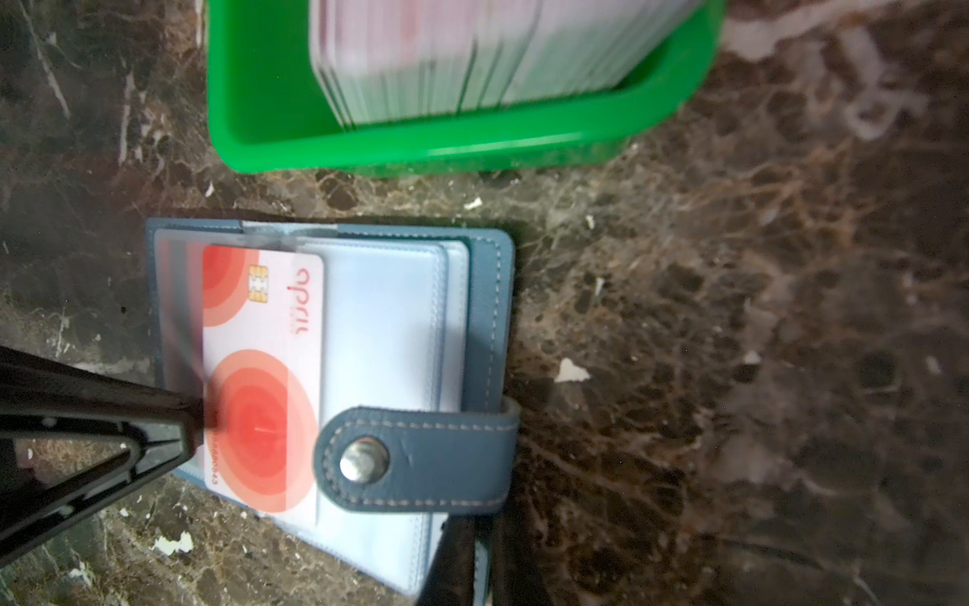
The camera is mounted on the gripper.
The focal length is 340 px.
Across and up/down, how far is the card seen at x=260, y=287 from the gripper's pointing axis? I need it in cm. left: 7, up: 5
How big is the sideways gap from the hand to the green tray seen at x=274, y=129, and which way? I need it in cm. left: 5
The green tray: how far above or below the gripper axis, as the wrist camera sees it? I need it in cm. up: 9
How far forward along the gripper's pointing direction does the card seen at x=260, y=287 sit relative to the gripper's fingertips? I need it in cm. 4
